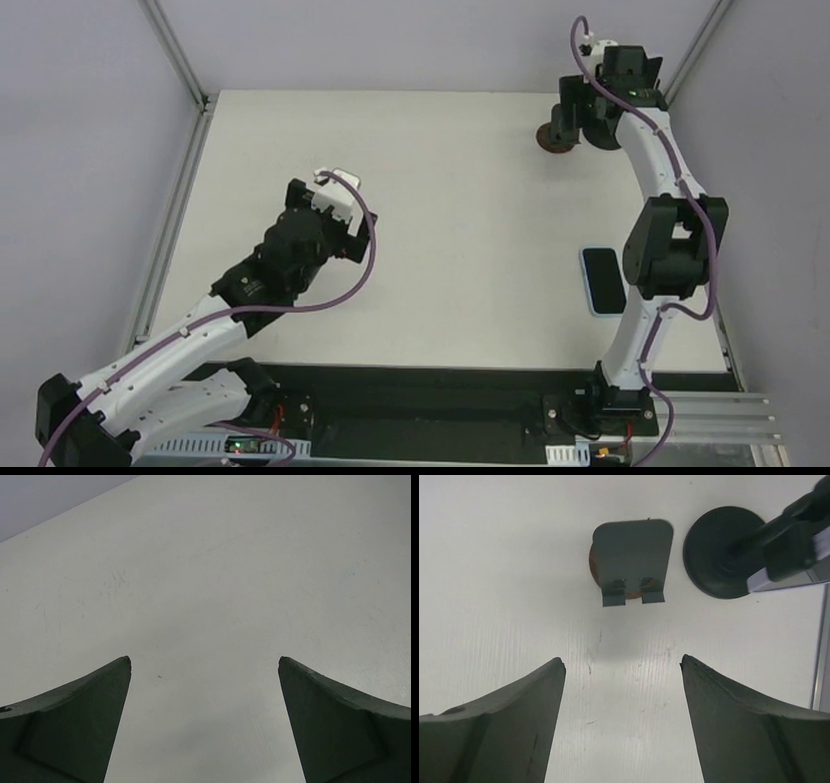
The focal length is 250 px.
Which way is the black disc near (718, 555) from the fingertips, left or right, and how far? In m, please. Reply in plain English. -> 0.112 m to the right to line up with the black disc near (718, 555).
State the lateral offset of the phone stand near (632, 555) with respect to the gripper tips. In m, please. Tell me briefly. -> Close to 0.008 m to the right.
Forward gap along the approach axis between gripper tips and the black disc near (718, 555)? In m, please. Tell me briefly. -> About 0.179 m.
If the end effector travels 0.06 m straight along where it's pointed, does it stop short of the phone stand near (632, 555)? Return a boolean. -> true
